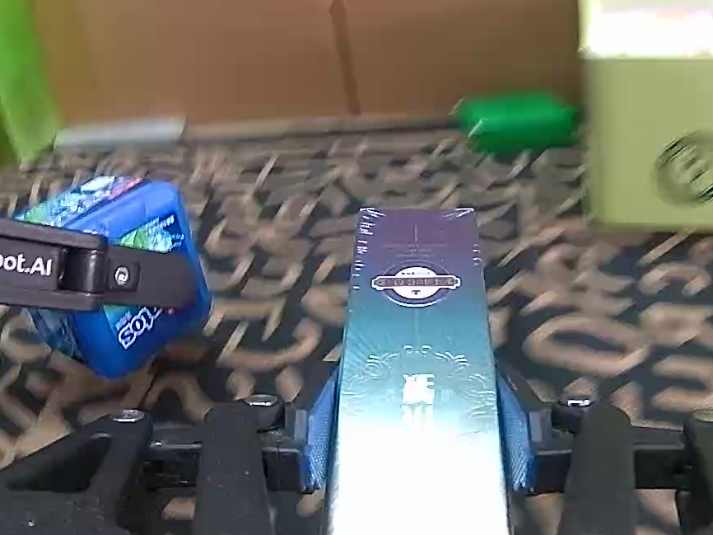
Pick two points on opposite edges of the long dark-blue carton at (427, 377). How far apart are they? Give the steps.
Real size ≈ 2.9 cm
Endpoints: (336, 377), (497, 378)
Size in the image = √((497 − 336)² + (378 − 377)²) = 161 px
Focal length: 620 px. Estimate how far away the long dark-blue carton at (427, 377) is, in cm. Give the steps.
Distance from the camera = focal length × real size / size in the image = 620 × 2.9 / 161 = 11.2 cm
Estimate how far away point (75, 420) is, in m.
0.202
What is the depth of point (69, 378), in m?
0.224
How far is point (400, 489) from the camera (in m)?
0.091
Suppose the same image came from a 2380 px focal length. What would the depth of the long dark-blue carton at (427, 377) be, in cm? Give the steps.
Distance from the camera = focal length × real size / size in the image = 2380 × 2.9 / 161 = 42.9 cm
